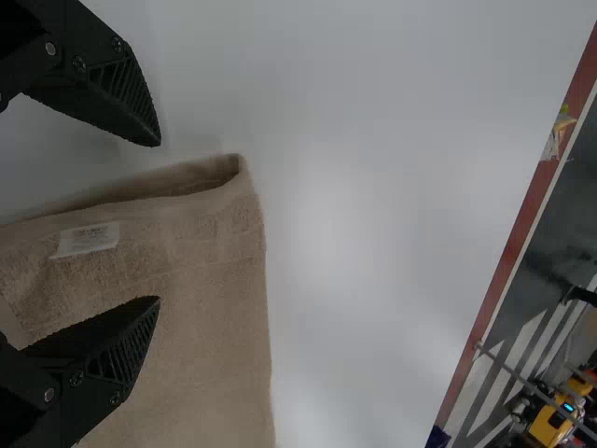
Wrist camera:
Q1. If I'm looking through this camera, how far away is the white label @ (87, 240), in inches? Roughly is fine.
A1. approx. 7 inches

